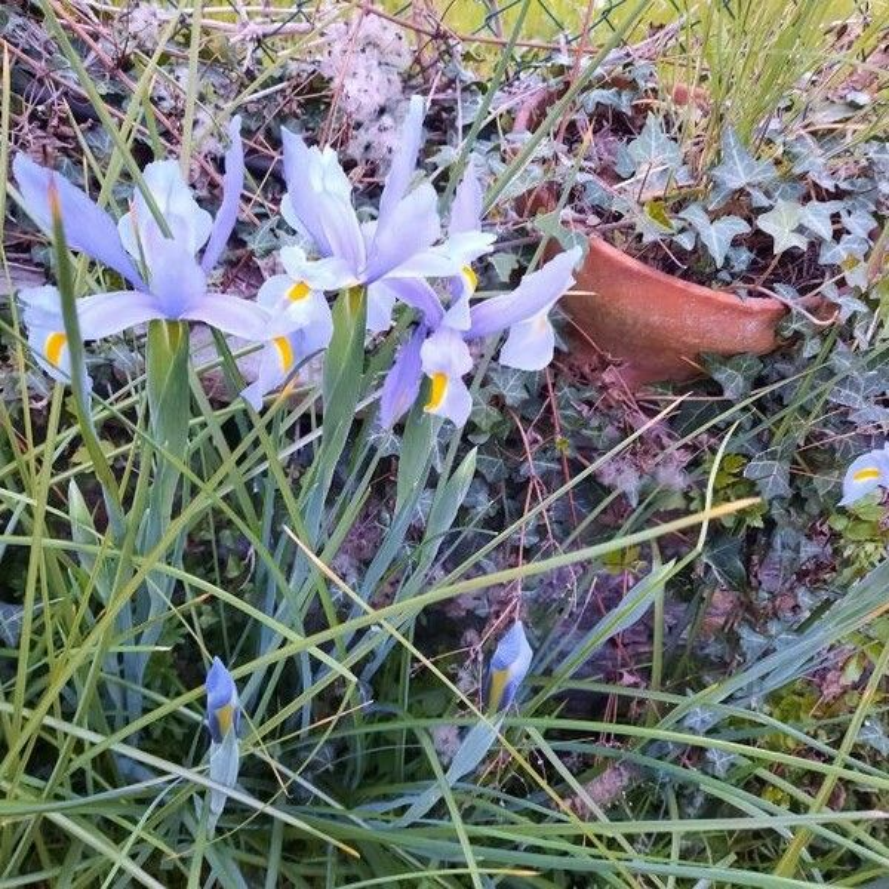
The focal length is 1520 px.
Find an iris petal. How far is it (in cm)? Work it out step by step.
Pixel: (227, 197)
Opposite edges: (212, 267), (239, 116)
Size in pixels = √((239 - 212)² + (267 - 116)²) = 153 px
Actual size ≈ 4.9 cm
Depth = focal length · actual size / size in pixels = 1520 · 4.9 / 153 = 48.7 cm
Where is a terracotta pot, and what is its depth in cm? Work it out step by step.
Pixel: (661, 317)
Opposite edges: (560, 303), (777, 341)
Size in pixels = √((777 - 560)² + (341 - 303)²) = 220 px
Actual size ≈ 10.3 cm
Depth = focal length · actual size / size in pixels = 1520 · 10.3 / 220 = 71.2 cm
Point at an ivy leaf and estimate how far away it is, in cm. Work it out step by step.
Pixel: (714, 231)
Opposite edges: (685, 209), (731, 243)
Size in pixels = √((731 - 685)² + (243 - 209)²) = 57 px
Actual size ≈ 2.7 cm
Depth = focal length · actual size / size in pixels = 1520 · 2.7 / 57 = 72.0 cm
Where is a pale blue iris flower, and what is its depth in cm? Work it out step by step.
Pixel: (147, 262)
Opposite edges: (25, 209), (316, 304)
Size in pixels = √((316 - 25)² + (304 - 209)²) = 306 px
Actual size ≈ 9.5 cm
Depth = focal length · actual size / size in pixels = 1520 · 9.5 / 306 = 47.2 cm
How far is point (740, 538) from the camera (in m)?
0.750
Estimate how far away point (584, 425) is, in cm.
73.8
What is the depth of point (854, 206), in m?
0.756
